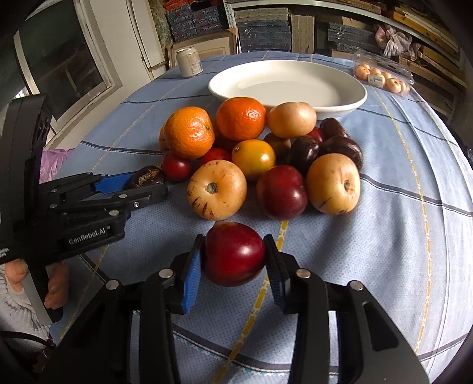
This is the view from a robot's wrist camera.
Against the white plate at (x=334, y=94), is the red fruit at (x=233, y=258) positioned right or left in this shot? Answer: Left
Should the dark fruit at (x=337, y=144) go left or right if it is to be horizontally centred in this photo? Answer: Left
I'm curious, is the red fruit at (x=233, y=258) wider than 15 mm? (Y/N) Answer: Y
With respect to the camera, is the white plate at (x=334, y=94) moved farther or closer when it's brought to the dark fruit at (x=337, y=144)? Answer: Closer
